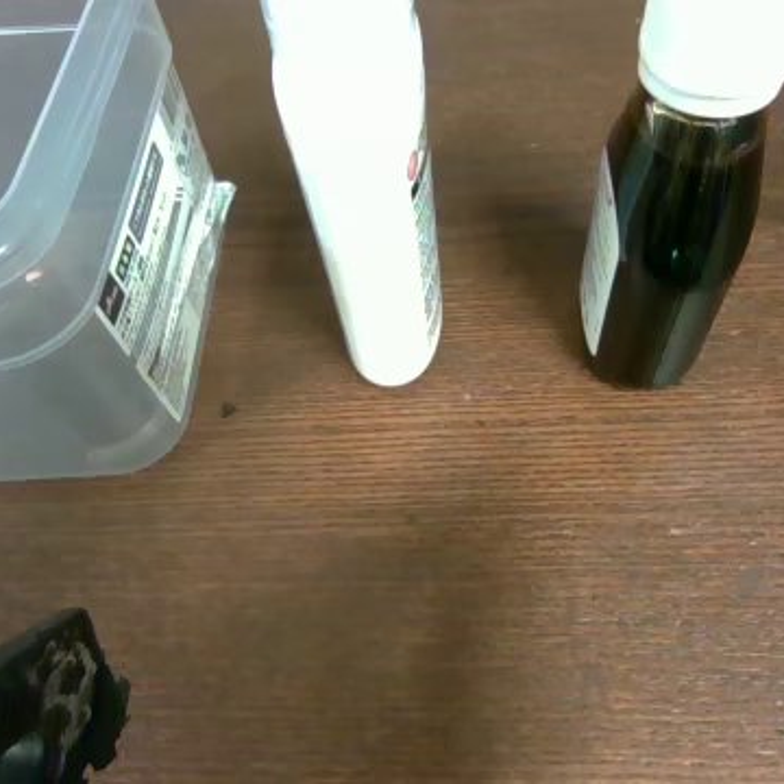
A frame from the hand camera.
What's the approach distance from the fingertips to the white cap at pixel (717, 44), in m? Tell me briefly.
0.069 m from the fingertips.
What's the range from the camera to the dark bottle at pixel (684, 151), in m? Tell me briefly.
Maybe 0.145 m.
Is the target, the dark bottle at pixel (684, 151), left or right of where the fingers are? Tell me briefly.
Right, judging by the image.
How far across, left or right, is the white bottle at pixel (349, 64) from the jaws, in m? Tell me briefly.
Roughly 0.017 m to the left.
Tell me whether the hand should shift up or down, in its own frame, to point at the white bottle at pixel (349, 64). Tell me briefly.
Go up.
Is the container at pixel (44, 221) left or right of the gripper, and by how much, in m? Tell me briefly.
Estimate: 0.071 m to the left.
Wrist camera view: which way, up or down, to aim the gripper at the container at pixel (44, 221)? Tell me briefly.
Needs to go up.
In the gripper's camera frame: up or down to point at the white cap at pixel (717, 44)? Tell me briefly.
Should be up.
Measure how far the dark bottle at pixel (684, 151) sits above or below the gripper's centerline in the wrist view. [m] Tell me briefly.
Moving 0.056 m up aligns it.
